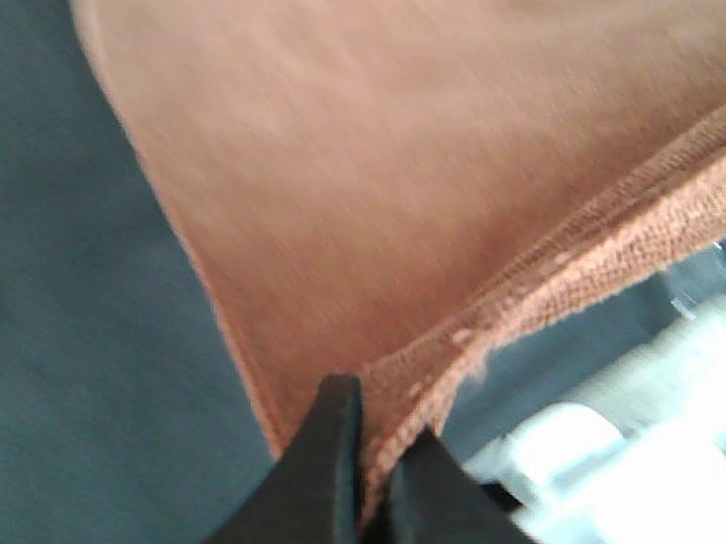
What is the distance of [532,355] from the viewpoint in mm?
409

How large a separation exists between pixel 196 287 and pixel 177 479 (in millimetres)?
107

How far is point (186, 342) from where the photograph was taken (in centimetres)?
38.5

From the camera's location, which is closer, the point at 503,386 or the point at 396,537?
the point at 396,537

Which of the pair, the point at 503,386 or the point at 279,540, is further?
the point at 503,386

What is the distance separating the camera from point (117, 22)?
384mm

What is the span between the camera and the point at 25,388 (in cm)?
36.5

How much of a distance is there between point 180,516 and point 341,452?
1.058 feet

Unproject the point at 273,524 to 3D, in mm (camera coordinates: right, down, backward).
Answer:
(-10, 27, -74)

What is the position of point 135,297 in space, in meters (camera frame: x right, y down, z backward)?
(-0.129, 0.014, -0.381)

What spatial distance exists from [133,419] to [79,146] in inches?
6.20

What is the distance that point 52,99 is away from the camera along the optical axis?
1.250 ft

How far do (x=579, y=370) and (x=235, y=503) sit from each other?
0.216 meters

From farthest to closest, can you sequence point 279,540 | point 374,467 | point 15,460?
point 15,460, point 374,467, point 279,540

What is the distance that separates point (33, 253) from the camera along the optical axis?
37.1cm

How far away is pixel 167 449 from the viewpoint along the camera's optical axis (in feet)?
1.242

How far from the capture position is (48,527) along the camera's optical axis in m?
0.362

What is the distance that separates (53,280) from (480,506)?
348mm

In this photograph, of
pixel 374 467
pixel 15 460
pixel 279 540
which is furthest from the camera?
pixel 15 460

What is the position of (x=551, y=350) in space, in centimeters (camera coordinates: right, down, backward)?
(11.5, 4.7, -41.2)

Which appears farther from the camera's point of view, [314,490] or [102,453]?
[102,453]

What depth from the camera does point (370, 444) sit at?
9.8 cm

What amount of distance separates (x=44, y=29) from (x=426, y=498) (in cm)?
39.5
